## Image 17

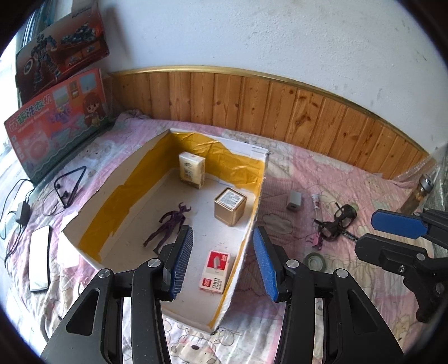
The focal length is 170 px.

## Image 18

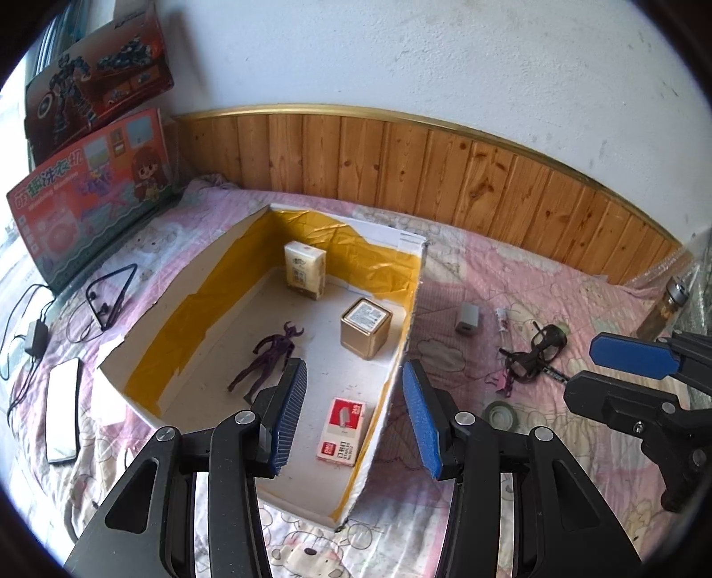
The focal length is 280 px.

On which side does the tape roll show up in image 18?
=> right
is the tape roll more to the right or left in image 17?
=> right
